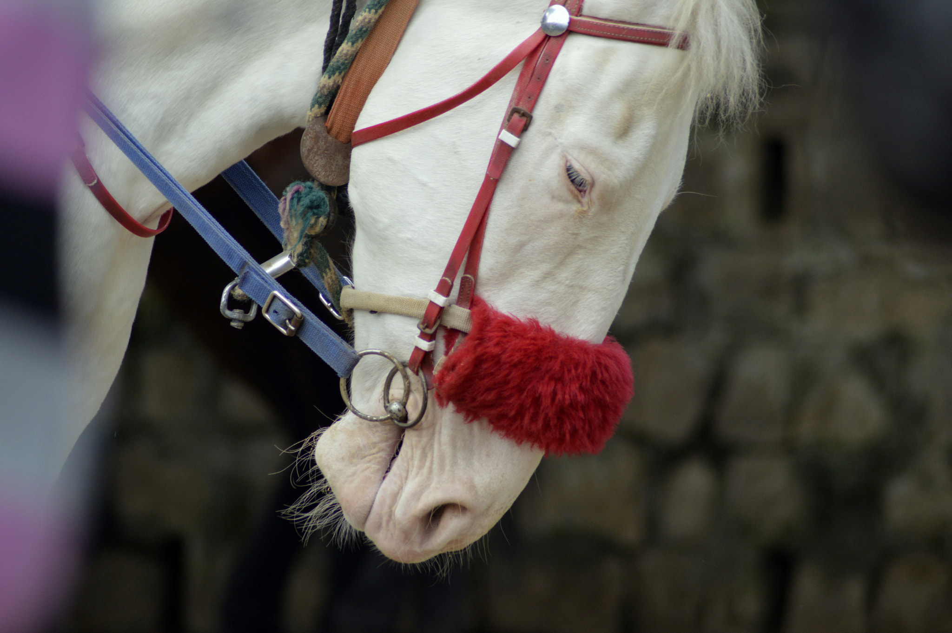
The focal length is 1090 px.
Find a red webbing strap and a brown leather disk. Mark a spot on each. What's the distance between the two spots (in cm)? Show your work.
Red webbing strap: pixel (451, 100), depth ≈ 91.3 cm
Brown leather disk: pixel (325, 154), depth ≈ 98.7 cm
Offset in the image plane ≈ 12.2 cm
Depth offset = 98.7 - 91.3 = 7.4 cm
Distance = sqrt(offset in the image plane^2 + depth offset^2) = sqrt(12.2^2 + 7.4^2) = 14.3 cm
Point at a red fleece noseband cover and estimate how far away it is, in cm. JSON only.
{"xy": [536, 383], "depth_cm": 90.5}
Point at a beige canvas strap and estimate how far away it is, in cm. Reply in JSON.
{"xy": [404, 307], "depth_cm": 93.7}
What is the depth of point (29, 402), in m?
0.96
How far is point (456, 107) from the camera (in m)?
0.92
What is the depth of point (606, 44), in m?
0.89
